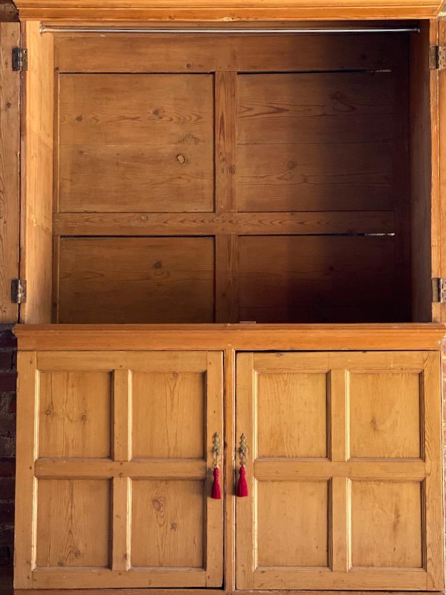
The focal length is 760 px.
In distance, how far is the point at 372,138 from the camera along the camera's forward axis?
11.0 ft

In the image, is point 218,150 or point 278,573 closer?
point 278,573

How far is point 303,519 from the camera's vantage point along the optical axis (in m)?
2.84

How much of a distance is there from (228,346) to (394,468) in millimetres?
754

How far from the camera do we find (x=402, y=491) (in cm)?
283

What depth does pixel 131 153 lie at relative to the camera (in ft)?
11.1

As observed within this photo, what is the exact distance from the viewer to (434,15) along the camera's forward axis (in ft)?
9.36

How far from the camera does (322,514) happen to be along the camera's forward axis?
9.31 feet

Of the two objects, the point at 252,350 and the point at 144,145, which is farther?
the point at 144,145

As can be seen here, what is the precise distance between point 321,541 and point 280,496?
0.22 m

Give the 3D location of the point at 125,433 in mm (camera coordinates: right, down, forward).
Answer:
(-363, 507, 2858)

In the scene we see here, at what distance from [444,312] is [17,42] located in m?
1.91

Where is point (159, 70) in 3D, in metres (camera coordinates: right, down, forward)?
(-0.28, -1.00, 3.35)

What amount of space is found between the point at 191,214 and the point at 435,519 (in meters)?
1.58

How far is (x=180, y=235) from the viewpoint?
3.36 meters

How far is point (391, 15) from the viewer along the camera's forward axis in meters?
2.87

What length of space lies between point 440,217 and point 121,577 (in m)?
1.79

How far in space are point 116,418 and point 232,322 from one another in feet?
2.38

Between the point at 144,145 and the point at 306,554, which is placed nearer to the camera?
the point at 306,554

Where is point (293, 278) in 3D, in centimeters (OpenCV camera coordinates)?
(31, -9, 336)

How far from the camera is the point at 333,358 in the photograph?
2.84 metres
